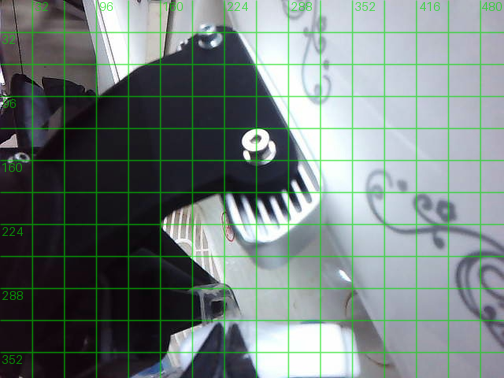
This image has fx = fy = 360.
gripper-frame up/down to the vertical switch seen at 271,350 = Down 1cm.
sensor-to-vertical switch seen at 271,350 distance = 10cm.
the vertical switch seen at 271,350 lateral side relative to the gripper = Right.
